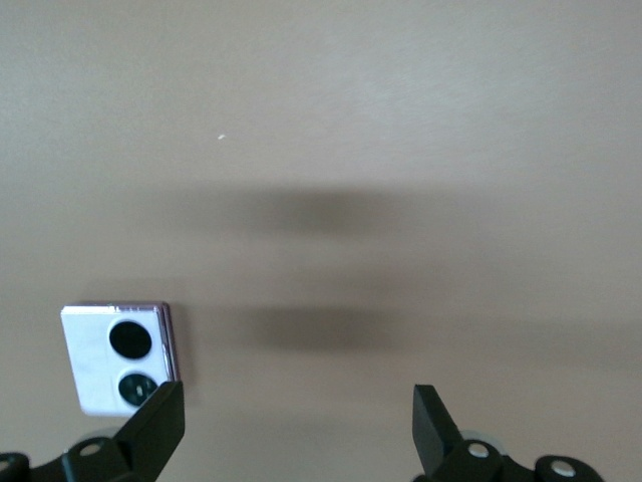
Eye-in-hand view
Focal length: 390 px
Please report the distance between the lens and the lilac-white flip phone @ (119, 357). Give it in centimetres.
27.6 centimeters.
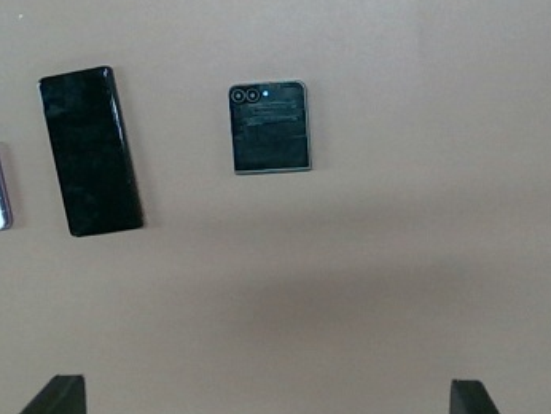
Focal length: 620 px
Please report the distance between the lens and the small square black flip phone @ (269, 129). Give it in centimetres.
57.2 centimeters.
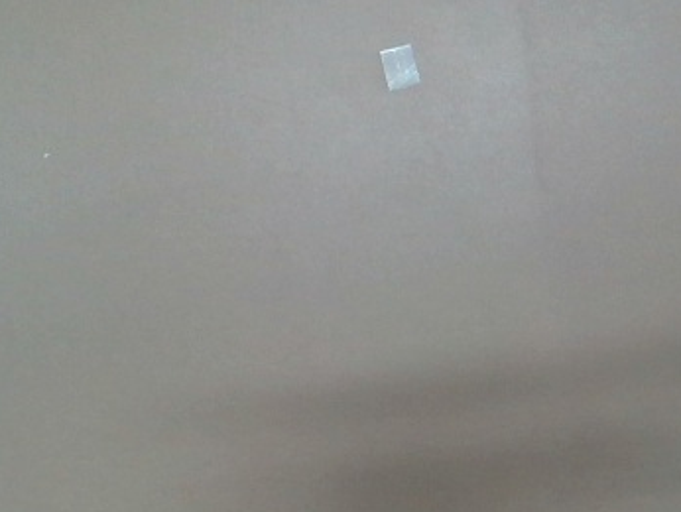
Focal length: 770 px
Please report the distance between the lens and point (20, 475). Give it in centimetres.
63.8 centimeters.
